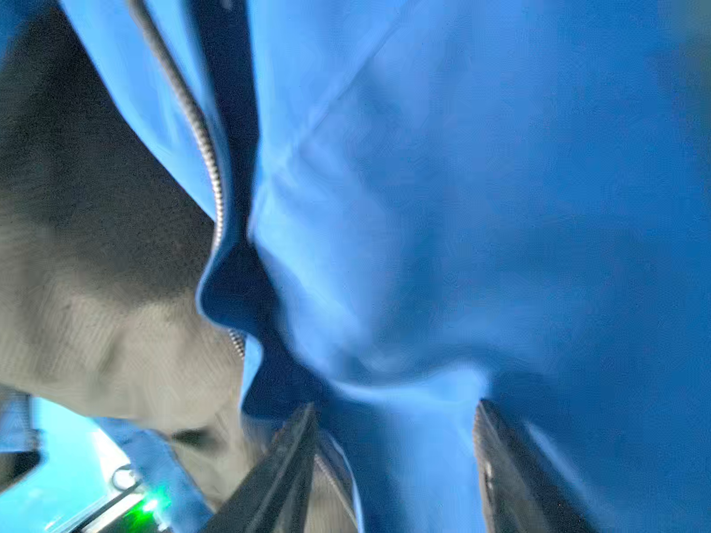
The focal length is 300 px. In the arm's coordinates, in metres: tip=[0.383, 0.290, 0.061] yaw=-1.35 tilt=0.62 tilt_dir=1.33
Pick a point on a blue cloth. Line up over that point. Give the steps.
Blue cloth: pixel (462, 118)
Spot straight below the gripper: (411, 384)
Error right in the picture ≈ 0.021 m
Error up in the picture ≈ 0.081 m
Picture right, in the arm's axes = (cos(yaw), sin(yaw)) = (cos(-1.35), sin(-1.35)) = (0.219, -0.976)
Picture up, in the arm's axes = (-sin(yaw), cos(yaw)) = (0.976, 0.219)
Move = error right * picture right + error up * picture up = 0.021 * (0.219, -0.976) + 0.081 * (0.976, 0.219) = (0.084, -0.003) m
New position = tip + move = (0.383, 0.290) + (0.084, -0.003) = (0.467, 0.287) m
Distance to move = sqrt(0.084^2 + (-0.003)^2) = 0.084 m
Lined up before the move (within 0.02 m)? 0.084 >= 0.02, so no
